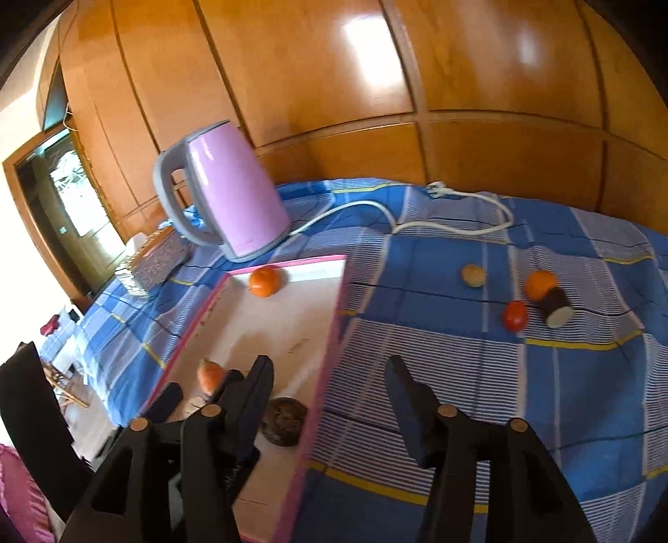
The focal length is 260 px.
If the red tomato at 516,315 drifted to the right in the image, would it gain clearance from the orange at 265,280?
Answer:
yes
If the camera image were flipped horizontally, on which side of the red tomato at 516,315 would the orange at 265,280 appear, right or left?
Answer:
right
